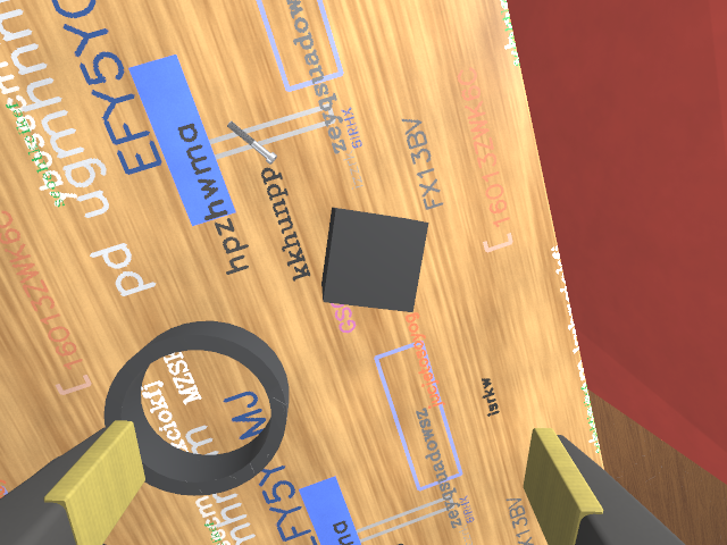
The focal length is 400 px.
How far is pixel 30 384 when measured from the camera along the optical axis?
0.723 ft

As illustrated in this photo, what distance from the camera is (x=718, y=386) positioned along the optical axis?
51.0cm

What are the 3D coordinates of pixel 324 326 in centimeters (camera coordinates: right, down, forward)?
(-2.3, 3.2, 23.5)

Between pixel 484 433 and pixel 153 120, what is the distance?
26.8 cm

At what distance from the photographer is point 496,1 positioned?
0.703 feet

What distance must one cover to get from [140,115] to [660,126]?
54.5 cm

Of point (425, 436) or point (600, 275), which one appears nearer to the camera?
point (425, 436)

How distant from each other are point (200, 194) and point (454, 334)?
0.551 feet

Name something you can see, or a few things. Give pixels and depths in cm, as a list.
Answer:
- bolt [252,143]: 20.7 cm
- block [373,260]: 18.6 cm

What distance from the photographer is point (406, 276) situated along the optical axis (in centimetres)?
19.0

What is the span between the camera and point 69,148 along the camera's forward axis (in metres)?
0.202

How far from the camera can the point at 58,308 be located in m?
0.215

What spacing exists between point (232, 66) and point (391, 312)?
0.159 m

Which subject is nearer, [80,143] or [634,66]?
[80,143]

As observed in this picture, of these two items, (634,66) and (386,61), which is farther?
(634,66)

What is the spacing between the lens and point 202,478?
0.721 feet

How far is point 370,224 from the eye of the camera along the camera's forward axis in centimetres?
18.3

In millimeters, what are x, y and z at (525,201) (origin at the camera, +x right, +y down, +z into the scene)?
(96, -42, 236)
